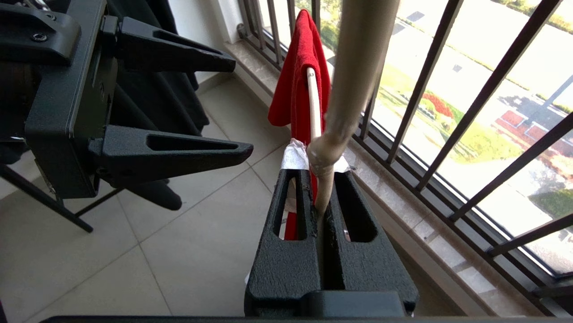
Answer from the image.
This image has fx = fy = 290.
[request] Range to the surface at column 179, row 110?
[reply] about 69.9 cm
